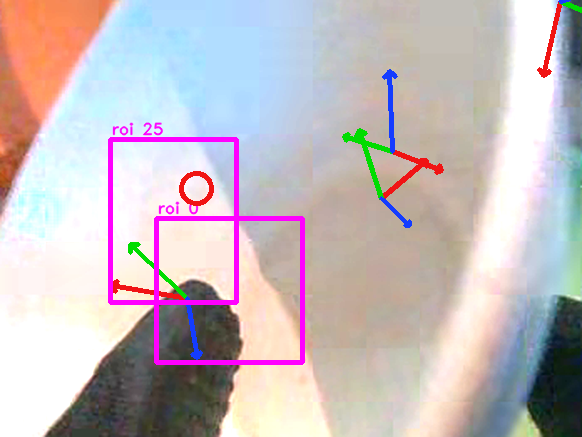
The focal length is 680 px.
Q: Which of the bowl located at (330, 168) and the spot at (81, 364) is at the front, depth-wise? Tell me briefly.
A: Going with the bowl located at (330, 168).
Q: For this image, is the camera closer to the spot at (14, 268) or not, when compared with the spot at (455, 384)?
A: No
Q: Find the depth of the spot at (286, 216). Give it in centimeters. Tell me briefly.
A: Maybe 15.8 centimetres.
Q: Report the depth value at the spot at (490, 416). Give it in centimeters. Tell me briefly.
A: Maybe 6.0 centimetres.
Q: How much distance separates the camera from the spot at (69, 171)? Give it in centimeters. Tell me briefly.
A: 19.2 centimetres, roughly.
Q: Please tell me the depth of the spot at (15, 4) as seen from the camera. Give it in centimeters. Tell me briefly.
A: Estimated at 35.2 centimetres.
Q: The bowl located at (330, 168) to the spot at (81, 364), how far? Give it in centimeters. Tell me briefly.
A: Just about 9.0 centimetres.
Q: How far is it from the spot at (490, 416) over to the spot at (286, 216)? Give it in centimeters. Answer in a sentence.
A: My estimate is 10.1 centimetres.
